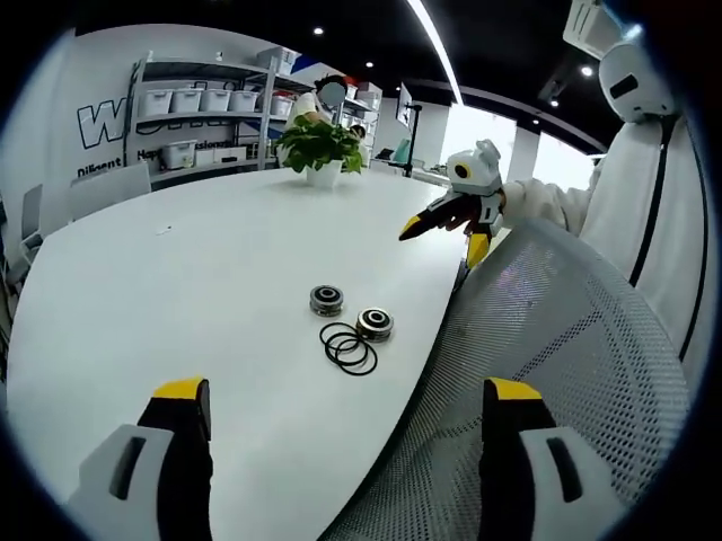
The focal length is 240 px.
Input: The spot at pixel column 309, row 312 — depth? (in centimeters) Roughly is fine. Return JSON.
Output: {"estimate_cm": 29}
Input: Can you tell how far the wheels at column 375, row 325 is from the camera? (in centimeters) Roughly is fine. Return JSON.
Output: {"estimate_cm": 26}
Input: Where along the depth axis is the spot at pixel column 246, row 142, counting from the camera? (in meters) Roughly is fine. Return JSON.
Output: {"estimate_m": 2.32}
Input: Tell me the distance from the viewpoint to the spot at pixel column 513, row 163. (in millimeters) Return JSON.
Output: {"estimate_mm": 4124}
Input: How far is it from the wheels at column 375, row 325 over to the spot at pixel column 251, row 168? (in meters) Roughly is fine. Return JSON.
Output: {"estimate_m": 2.79}
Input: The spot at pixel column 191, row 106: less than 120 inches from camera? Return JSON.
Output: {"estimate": true}
